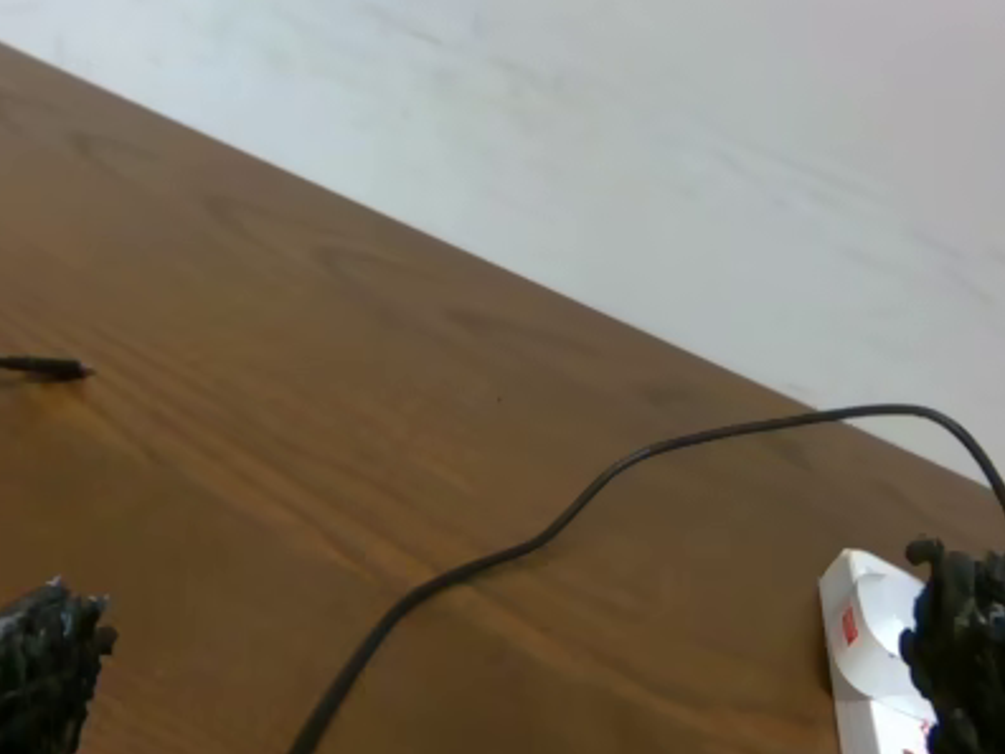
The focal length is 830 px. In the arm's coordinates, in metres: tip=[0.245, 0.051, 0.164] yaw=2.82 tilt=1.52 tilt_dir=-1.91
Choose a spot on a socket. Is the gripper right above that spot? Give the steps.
Socket: pixel (874, 668)
Spot straight below the gripper: below the picture
Offset right in the picture ≈ 0.207 m
Offset up in the picture ≈ 0.164 m
Picture right, in the arm's axes = (cos(yaw), sin(yaw)) = (cos(2.82), sin(2.82)) = (-0.949, 0.316)
Picture up, in the arm's axes = (-sin(yaw), cos(yaw)) = (-0.316, -0.949)
Move = offset right · picture right + offset up · picture up = 0.207 · (-0.949, 0.316) + 0.164 · (-0.316, -0.949) = (-0.248, -0.090) m
Target = tip + move = (0.245, 0.051) + (-0.248, -0.090) = (-0.003, -0.039) m
Length of the move = √((-0.248)² + (-0.090)²) = 0.264 m
Lined up (within 0.02 m)? 0.264 ≥ 0.02, so no
